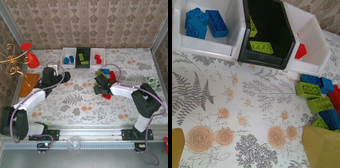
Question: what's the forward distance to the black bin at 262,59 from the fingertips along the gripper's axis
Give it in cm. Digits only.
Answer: 21.8

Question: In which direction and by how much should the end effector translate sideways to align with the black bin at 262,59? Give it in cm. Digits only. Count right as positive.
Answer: 4.4

